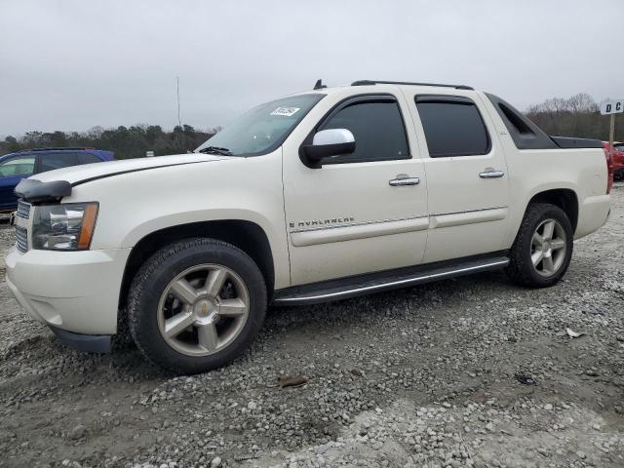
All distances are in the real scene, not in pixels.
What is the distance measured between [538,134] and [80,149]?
950 cm

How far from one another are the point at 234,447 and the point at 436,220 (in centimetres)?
219

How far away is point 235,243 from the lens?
3.05 metres

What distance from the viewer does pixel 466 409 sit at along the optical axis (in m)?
2.39

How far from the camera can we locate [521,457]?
2020 millimetres

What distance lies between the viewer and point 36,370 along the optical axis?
2.90 m

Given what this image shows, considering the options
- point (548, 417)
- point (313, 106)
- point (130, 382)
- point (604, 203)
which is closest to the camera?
point (548, 417)

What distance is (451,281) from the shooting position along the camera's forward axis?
15.0 feet

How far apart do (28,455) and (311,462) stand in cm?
126

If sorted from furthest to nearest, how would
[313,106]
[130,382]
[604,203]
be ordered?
[604,203], [313,106], [130,382]

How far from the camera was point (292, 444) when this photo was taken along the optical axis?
2137 millimetres

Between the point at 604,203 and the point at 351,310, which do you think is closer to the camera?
the point at 351,310

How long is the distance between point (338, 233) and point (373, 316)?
0.91m

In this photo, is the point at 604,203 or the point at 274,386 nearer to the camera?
the point at 274,386

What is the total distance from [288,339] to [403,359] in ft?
2.67

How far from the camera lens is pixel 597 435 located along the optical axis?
2172 millimetres

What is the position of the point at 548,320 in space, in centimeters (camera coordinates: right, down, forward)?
(179, 65, 354)

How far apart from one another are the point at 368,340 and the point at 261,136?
1.61 metres

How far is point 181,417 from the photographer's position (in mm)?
2357

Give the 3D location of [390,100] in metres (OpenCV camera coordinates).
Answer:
(0.59, -1.01, 3.54)

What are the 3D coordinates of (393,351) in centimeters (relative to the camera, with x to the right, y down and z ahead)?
(53, 77, 307)

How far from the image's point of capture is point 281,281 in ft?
10.00

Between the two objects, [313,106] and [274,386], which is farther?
[313,106]
